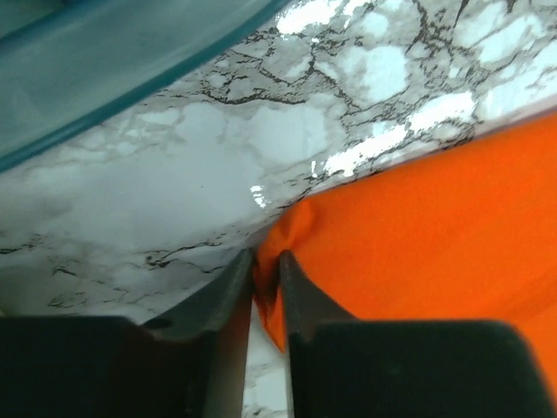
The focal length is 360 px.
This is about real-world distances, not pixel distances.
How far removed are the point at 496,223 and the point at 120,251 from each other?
17.2cm

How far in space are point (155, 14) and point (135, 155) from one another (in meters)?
0.047

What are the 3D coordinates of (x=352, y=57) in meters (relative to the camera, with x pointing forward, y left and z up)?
(0.137, -0.029, 0.059)

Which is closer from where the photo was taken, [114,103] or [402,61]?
[114,103]

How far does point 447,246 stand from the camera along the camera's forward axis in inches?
6.64

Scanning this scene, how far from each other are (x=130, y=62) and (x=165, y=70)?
1.1 centimetres

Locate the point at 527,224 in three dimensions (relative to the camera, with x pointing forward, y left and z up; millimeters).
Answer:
(176, -126, -8)

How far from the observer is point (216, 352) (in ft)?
0.224

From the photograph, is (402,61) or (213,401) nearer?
(213,401)

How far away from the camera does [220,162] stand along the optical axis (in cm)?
13.7

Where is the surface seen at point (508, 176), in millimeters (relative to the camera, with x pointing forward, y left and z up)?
(165, -109, 15)

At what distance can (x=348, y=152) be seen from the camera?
0.490ft

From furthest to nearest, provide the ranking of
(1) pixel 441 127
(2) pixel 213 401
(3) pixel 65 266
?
1. (1) pixel 441 127
2. (3) pixel 65 266
3. (2) pixel 213 401

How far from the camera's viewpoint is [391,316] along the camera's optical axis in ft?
0.574

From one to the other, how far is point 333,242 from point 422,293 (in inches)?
2.31

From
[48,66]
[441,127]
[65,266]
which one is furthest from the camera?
[441,127]

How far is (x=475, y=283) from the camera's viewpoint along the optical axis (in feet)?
0.593

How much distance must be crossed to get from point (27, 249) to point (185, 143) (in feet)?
0.228

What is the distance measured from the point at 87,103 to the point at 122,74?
0.015 metres

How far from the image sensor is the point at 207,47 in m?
0.124

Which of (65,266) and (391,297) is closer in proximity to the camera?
(65,266)

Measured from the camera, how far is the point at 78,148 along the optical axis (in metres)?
0.123

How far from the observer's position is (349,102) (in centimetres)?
14.3
